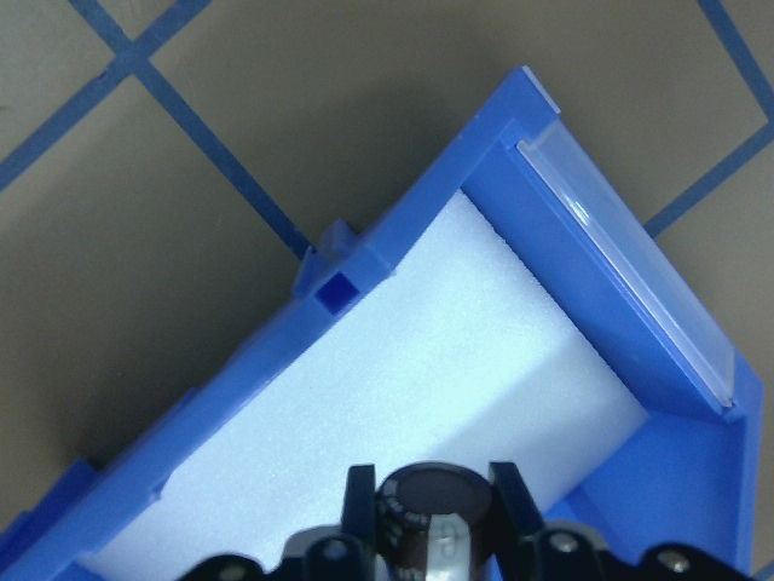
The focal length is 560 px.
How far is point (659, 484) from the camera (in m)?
0.286
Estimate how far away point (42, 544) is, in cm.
19.2
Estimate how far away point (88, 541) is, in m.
0.192
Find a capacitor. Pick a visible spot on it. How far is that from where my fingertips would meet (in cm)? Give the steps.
Where the fingertips would meet: at (432, 497), depth: about 16.0 cm
Capacitor: at (433, 505), depth: about 13.1 cm
Forward = object depth - fingertip depth = 13.1 - 16.0 = -2.9 cm
Right of the fingertips: about -0.2 cm
Down from the fingertips: about -0.9 cm
Straight-line distance = sqrt(forward^2 + right^2 + down^2) = sqrt((-2.9)^2 + (-0.2)^2 + (-0.9)^2) = 3.0 cm
